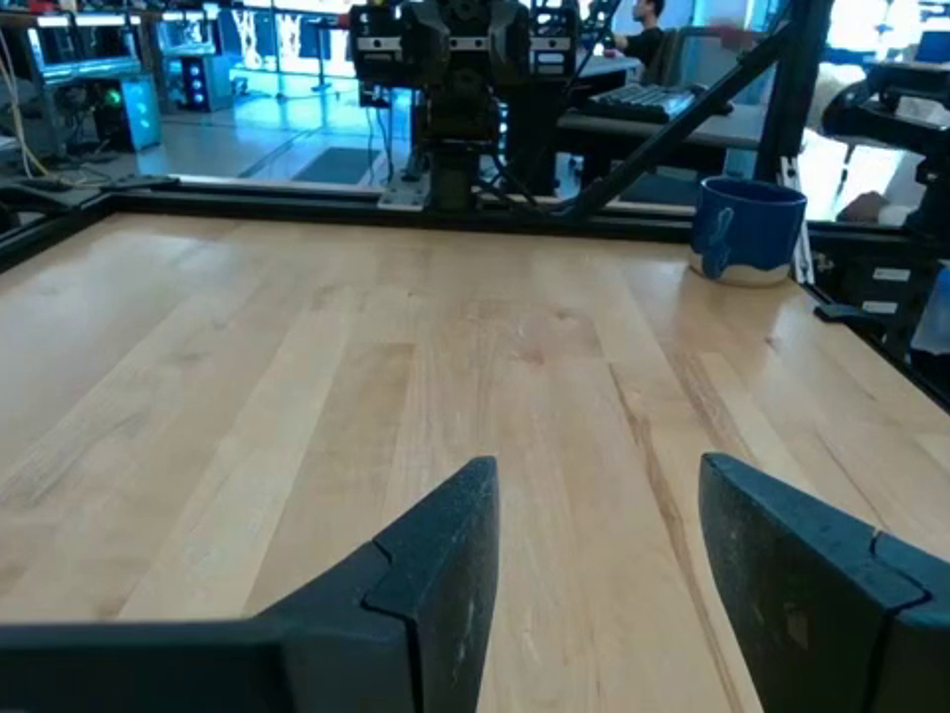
Q1. narrower than 5 cm, the blue cup located at (749, 220)? Write 1 for yes and 0 for no.
A1. 0

